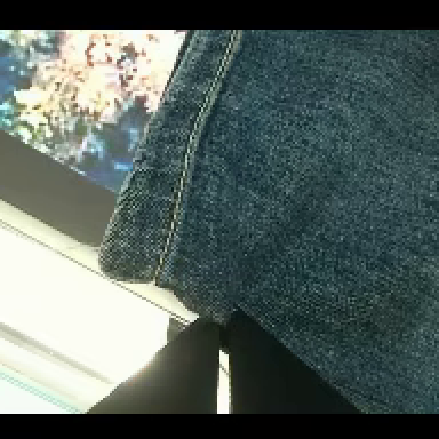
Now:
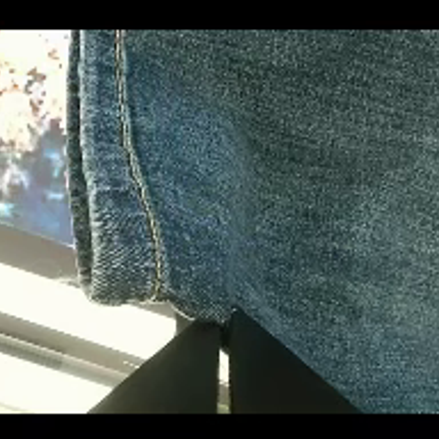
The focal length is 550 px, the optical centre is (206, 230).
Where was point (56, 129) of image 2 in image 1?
[140, 106]
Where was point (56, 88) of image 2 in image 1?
[147, 67]
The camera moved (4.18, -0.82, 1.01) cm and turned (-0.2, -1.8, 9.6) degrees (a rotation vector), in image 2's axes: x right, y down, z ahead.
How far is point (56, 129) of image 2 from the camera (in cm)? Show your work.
Same point in image 1: (140, 106)
Lens distortion: small
Corrected for the turn = (140, 106) rotated by (0.2, 1.8, -9.6) degrees = (138, 116)
Parallax in x = 138 − 56 = 82 px
Pixels from centre = 138 − 206 = -68 px
Depth = (focal length × move right − pixels from centre × move ahead) ÷ parallax = (550 × 4.18 − (-68) × 1.01) ÷ 82 = (2299 − (-68.68)) ÷ 82 = 2367.68 ÷ 82 = 28.9 cm
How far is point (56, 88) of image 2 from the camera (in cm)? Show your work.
Same point in image 1: (147, 67)
Lens distortion: small
Corrected for the turn = (147, 67) rotated by (0.2, 1.8, -9.6) degrees = (138, 76)
Parallax in x = 138 − 56 = 82 px
Pixels from centre = 138 − 206 = -68 px
Depth = (focal length × move right − pixels from centre × move ahead) ÷ parallax = (550 × 4.18 − (-68) × 1.01) ÷ 82 = (2299 − (-68.68)) ÷ 82 = 2367.68 ÷ 82 = 28.9 cm
